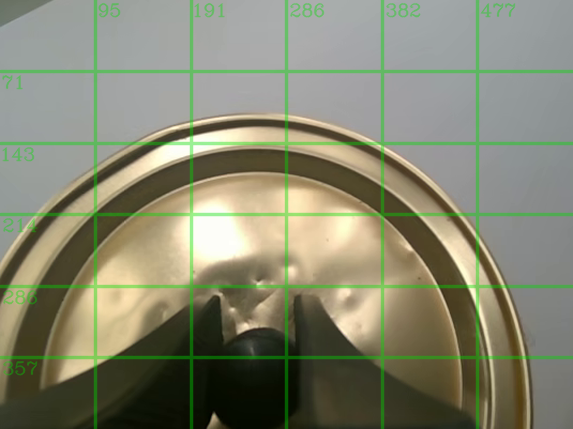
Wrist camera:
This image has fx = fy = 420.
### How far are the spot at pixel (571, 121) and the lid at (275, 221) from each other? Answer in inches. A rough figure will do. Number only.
14

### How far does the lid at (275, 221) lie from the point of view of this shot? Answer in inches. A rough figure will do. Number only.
6

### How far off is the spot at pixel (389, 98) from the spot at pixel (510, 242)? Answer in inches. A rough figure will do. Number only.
7

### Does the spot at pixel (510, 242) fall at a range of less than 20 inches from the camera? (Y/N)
Y.

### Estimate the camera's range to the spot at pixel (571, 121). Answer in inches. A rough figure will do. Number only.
14

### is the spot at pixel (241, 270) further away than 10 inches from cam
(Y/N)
N.

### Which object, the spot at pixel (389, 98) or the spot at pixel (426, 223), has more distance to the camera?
spot at pixel (389, 98)

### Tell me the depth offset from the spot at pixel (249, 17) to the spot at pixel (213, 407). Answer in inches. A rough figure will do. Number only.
-9

